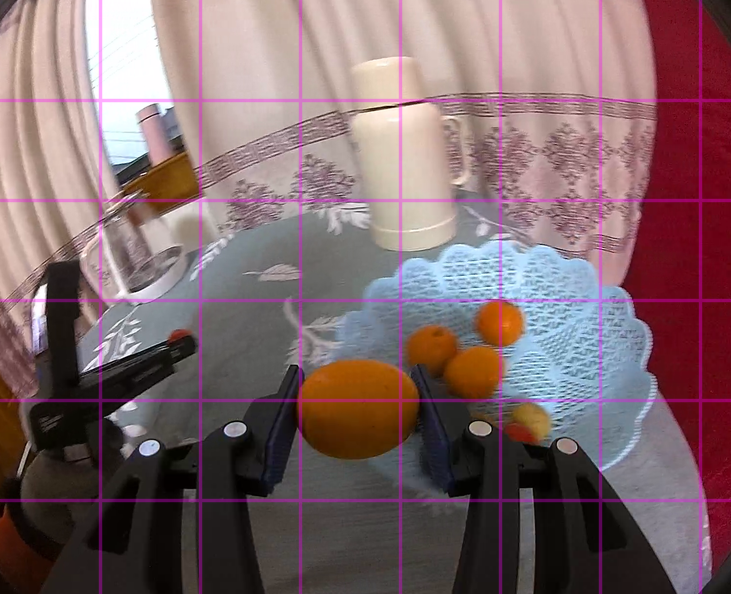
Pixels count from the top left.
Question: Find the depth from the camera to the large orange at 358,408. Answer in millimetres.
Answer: The distance from the camera to the large orange at 358,408 is 91 mm.

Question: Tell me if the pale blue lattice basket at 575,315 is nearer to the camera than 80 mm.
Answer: No

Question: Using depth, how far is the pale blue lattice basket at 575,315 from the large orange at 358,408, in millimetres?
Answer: The segment joining the pale blue lattice basket at 575,315 and the large orange at 358,408 has a length of 203 mm.

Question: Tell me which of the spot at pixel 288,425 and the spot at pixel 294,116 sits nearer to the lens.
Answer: Between the spot at pixel 288,425 and the spot at pixel 294,116, the one that comes first in depth is the spot at pixel 288,425.

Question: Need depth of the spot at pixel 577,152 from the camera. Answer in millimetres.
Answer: The z-distance from the camera to the spot at pixel 577,152 is 503 mm.

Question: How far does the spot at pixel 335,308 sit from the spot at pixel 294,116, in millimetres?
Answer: A string stretched from the spot at pixel 294,116 to the spot at pixel 335,308 would measure 421 mm.

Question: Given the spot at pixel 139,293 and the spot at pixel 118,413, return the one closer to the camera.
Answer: Weighing the spot at pixel 139,293 against the spot at pixel 118,413 for camera distance, the nearer is the spot at pixel 118,413.

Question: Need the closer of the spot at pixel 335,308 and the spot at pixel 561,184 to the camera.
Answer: Of the spot at pixel 335,308 and the spot at pixel 561,184, the one in front from the camera's view is the spot at pixel 335,308.

